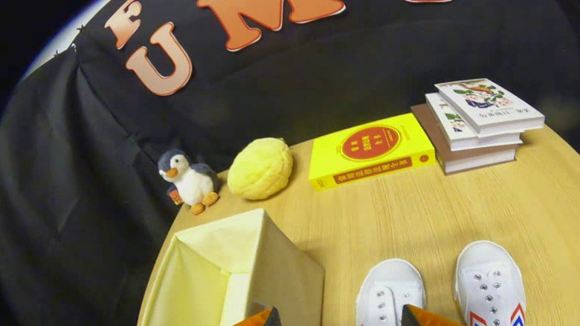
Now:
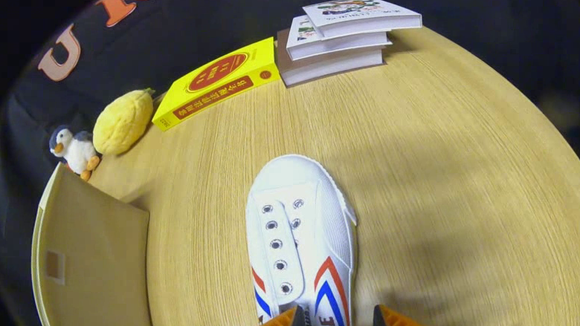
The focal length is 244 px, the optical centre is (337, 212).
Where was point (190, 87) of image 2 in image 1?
[345, 152]
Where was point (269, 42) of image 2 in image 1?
[413, 119]
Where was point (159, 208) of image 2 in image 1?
[336, 266]
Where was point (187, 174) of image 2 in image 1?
[366, 240]
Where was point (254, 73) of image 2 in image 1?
[415, 156]
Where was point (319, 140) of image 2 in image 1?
[487, 229]
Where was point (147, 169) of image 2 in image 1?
[305, 225]
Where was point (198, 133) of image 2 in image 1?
[366, 202]
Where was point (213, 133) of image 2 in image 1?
[384, 206]
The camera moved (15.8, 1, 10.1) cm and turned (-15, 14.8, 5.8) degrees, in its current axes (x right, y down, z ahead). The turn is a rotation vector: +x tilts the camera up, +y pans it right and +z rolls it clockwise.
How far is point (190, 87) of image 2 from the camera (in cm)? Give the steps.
Match in image 1: (345, 152)
Lens distortion: too large to triangulate
Depth ≈ 35.4 cm
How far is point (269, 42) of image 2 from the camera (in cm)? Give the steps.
Match in image 1: (413, 119)
Lens distortion: too large to triangulate
Depth ≈ 36.9 cm
